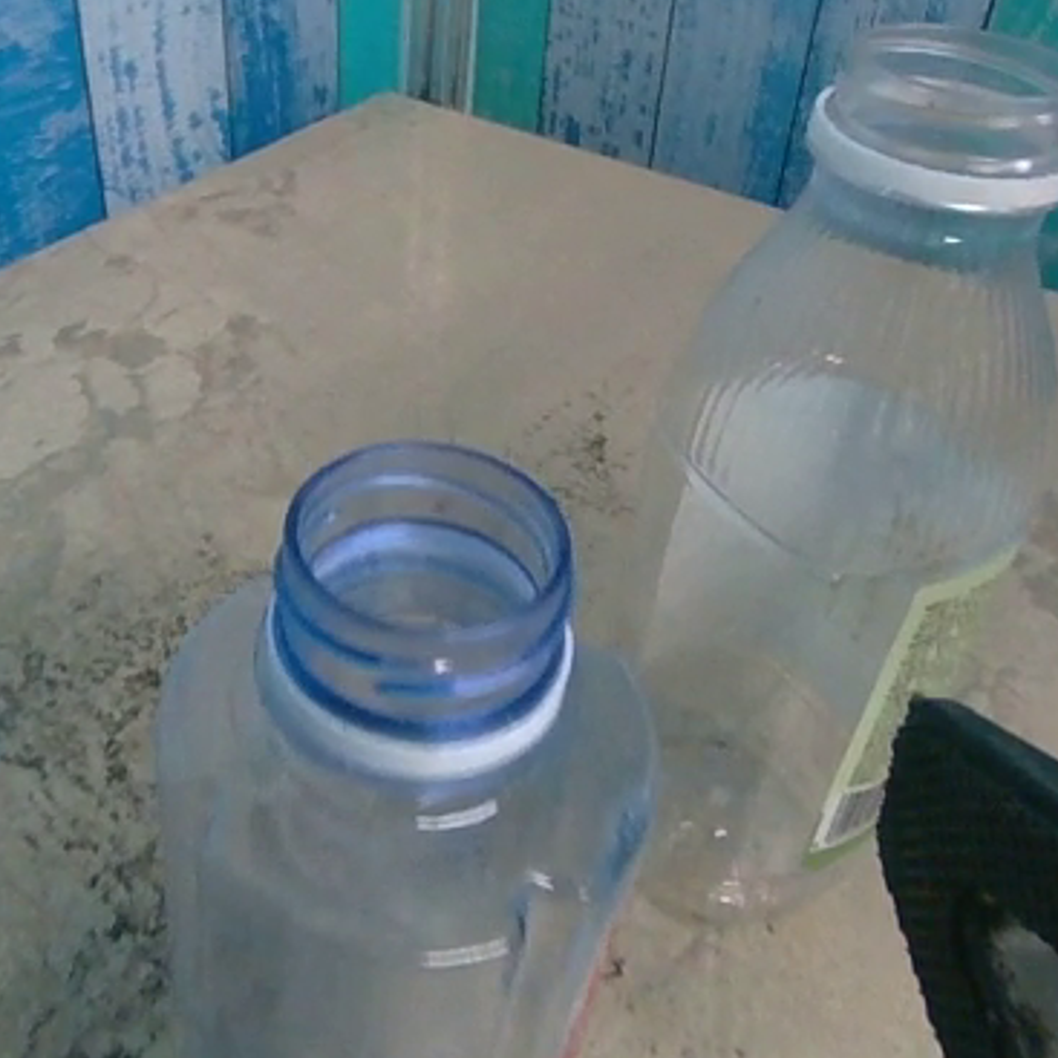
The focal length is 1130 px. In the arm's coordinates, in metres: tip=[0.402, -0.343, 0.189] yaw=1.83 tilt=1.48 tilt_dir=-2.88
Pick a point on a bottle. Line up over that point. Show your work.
Bottle: pixel (405, 779)
Spot straight below the gripper: (368, 889)
Error right in the picture ~ 0.003 m
Error up in the picture ~ 0.006 m
Picture right, in the arm's axes = (cos(yaw), sin(yaw)) = (cos(1.83), sin(1.83)) = (-0.256, 0.967)
Picture up, in the arm's axes = (-sin(yaw), cos(yaw)) = (-0.967, -0.256)
Move = error right * picture right + error up * picture up = 0.003 * (-0.256, 0.967) + 0.006 * (-0.967, -0.256) = (-0.007, 0.001) m
New position = tip + move = (0.402, -0.343) + (-0.007, 0.001) = (0.395, -0.342) m
Length of the move = sqrt((-0.007)**2 + 0.001**2) = 0.007 m
Lined up before the move (within 0.02 m)? 0.007 < 0.02, so yes
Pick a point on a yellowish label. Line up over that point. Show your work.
Yellowish label: pixel (929, 647)
Spot straight below the gripper: (368, 889)
Error right in the picture ~ 0.104 m
Error up in the picture ~ 0.087 m
Picture right, in the arm's axes = (cos(yaw), sin(yaw)) = (cos(1.83), sin(1.83)) = (-0.256, 0.967)
Picture up, in the arm's axes = (-sin(yaw), cos(yaw)) = (-0.967, -0.256)
Move = error right * picture right + error up * picture up = 0.104 * (-0.256, 0.967) + 0.087 * (-0.967, -0.256) = (-0.111, 0.078) m
New position = tip + move = (0.402, -0.343) + (-0.111, 0.078) = (0.291, -0.265) m
Length of the move = sqrt((-0.111)**2 + 0.078**2) = 0.136 m
Lined up before the move (within 0.02 m)? 0.136 >= 0.02, so no
